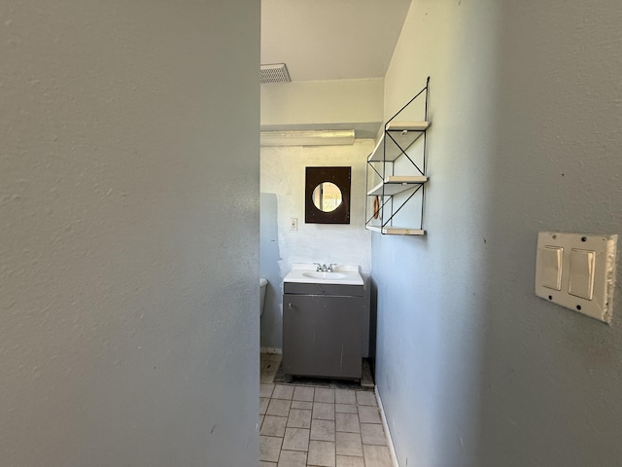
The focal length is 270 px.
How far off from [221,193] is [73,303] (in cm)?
42

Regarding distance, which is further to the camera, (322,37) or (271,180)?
(271,180)

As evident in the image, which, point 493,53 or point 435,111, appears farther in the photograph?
point 435,111

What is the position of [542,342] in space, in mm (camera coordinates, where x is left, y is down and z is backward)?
(-420, 198, -494)

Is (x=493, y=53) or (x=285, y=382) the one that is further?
(x=285, y=382)

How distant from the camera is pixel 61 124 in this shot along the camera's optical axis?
32 cm

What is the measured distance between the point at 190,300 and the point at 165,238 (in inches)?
6.1

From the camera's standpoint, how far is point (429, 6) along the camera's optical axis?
1078mm

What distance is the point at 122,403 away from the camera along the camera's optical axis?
415mm

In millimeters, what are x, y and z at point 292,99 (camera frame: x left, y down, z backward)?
(144, -1014, -2070)

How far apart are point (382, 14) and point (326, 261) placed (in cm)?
181

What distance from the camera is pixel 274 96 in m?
2.09

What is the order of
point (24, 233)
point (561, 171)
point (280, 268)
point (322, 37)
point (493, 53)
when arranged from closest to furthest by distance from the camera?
point (24, 233) < point (561, 171) < point (493, 53) < point (322, 37) < point (280, 268)

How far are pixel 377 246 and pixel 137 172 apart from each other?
194 centimetres

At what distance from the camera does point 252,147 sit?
902mm

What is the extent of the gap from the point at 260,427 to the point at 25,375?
1781mm

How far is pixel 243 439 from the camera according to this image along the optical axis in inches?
34.0

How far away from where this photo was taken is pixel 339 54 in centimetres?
173

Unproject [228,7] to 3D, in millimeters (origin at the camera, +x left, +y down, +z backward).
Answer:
(211, -580, -701)

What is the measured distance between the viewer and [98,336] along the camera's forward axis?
0.38 metres

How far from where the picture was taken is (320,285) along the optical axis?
211cm

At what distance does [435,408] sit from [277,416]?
4.13 feet

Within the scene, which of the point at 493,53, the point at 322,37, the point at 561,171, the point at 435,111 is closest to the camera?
the point at 561,171
